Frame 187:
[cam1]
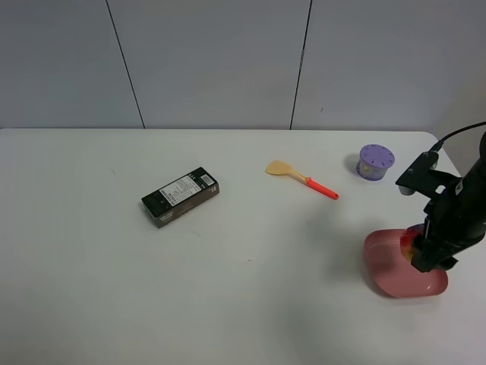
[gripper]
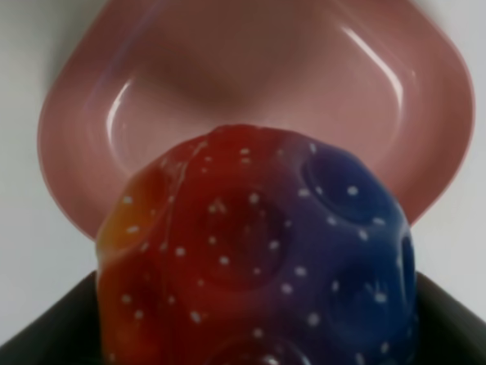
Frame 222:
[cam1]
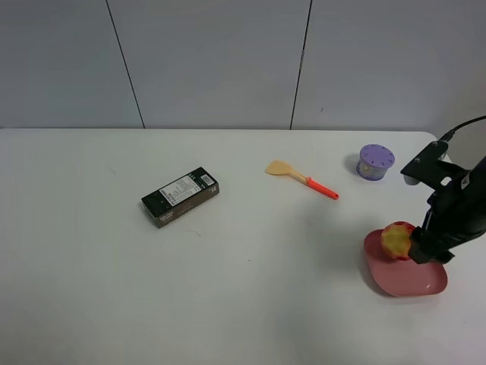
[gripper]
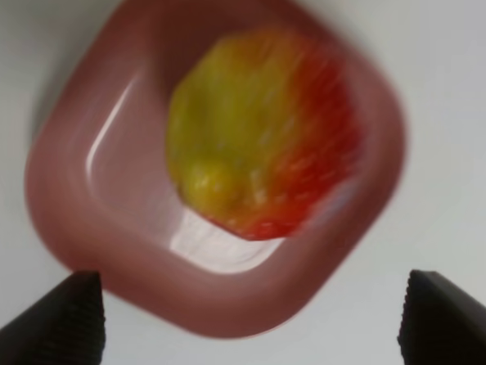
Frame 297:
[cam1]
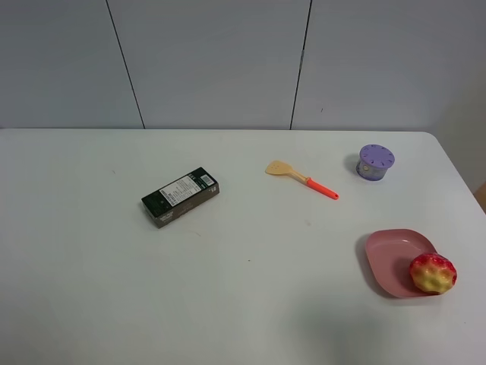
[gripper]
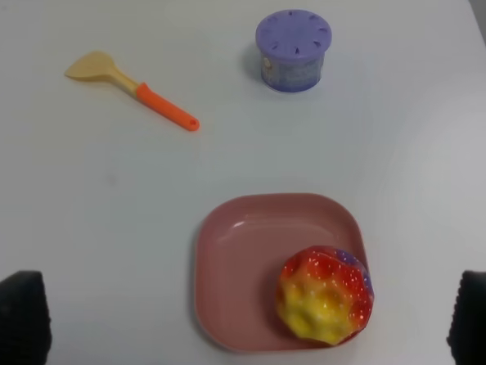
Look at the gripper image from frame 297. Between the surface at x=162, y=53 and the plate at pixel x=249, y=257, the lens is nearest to the plate at pixel x=249, y=257.
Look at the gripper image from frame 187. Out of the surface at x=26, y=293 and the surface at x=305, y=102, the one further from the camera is the surface at x=26, y=293.
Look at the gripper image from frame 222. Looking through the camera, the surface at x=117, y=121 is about 19.4 centimeters away.
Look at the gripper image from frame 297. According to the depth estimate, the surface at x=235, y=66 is 54.2 centimeters from the camera.
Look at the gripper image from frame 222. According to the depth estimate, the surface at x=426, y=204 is 22.2 centimeters from the camera.
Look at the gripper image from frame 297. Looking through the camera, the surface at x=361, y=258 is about 39.6 centimeters away.
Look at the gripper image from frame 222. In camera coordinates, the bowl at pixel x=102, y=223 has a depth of 20.7 centimeters.
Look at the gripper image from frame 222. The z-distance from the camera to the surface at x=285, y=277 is 22.9 centimeters.
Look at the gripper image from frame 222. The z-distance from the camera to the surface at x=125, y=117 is 19.4 centimeters.
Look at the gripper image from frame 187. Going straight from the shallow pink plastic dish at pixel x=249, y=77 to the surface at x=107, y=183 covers 6.6 centimeters.
